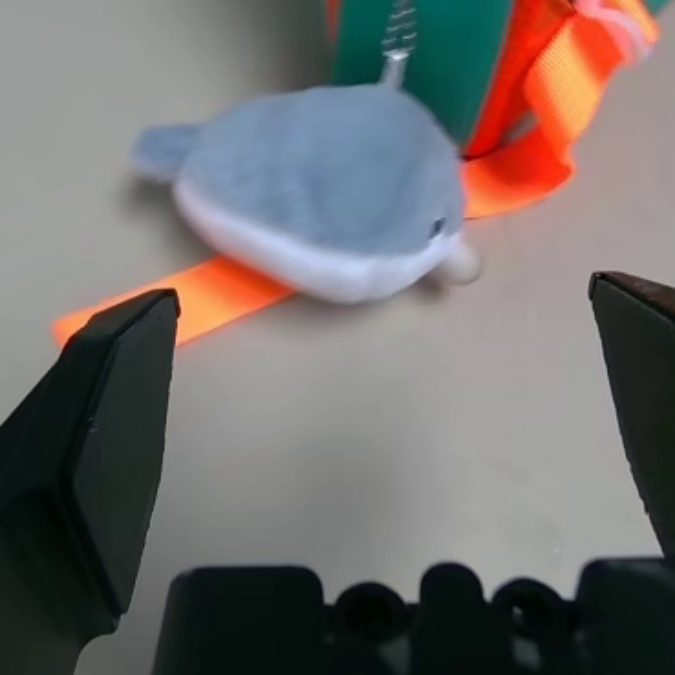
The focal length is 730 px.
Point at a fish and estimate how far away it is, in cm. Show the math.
Position in the image: (322, 185)
Edges: (203, 239), (455, 157)
Apparent size = sqrt((455 - 203)^2 + (239 - 157)^2) = 265 px
True size: about 8.0 cm
Distance from the camera = focal length * true size / apparent size = 730 * 8.0 / 265 = 22.0 cm
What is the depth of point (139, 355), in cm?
10.4
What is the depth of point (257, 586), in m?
0.066
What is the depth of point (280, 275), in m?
0.218
